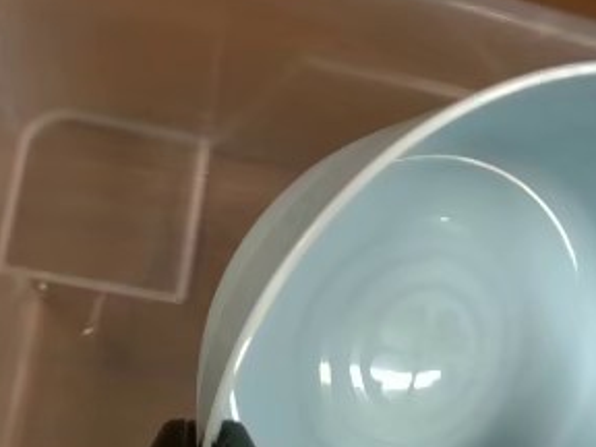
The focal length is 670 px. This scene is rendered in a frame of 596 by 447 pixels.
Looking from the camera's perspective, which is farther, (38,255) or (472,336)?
(38,255)

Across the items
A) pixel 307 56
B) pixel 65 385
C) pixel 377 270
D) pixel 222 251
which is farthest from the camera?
pixel 222 251

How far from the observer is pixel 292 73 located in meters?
0.22

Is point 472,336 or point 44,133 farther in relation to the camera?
point 44,133

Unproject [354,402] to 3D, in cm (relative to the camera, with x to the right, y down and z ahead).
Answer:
(1.2, 4.0, 15.2)

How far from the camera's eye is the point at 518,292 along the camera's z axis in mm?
159

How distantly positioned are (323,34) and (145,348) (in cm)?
14.6

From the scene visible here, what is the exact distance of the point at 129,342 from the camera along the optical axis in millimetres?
267

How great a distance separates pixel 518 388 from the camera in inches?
6.42

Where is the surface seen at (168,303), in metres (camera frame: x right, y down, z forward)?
(-0.054, 0.033, 0.274)

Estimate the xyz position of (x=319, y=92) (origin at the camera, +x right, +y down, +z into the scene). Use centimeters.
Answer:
(0.7, -4.5, 23.2)

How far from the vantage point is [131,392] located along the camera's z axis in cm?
26.5

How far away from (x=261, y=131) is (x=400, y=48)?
0.293 feet

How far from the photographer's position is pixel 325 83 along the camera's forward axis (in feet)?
0.74

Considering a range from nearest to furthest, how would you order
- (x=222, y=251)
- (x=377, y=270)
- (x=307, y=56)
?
(x=377, y=270), (x=307, y=56), (x=222, y=251)

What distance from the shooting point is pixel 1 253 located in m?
0.26

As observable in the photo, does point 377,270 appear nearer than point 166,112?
Yes

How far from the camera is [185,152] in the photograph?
283 millimetres

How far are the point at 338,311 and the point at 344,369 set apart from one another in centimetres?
1.4

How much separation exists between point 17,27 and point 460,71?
0.14 m

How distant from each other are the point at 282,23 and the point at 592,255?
9.9cm

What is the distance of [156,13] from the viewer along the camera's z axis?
0.19m
